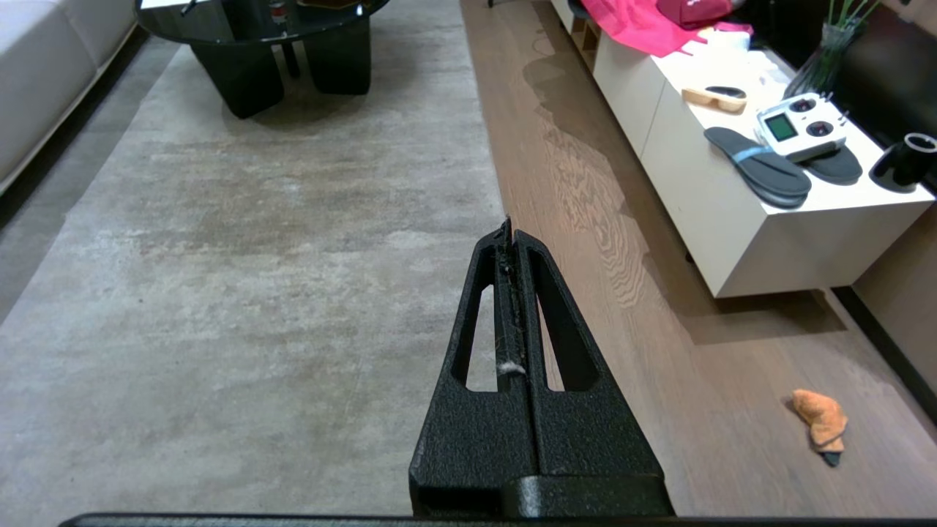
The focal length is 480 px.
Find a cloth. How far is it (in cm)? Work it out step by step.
Position in the image: (819, 424)
Endpoints: (808, 431), (844, 413)
Size in the image = sqrt((844 - 808)^2 + (431 - 413)^2) = 40 px
Physical size ≈ 8.7 cm
Depth = focal length * physical size / size in the image = 480 * 8.7 / 40 = 104.4 cm
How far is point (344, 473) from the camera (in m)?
1.035
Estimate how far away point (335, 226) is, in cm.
152.3
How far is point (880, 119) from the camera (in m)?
1.175
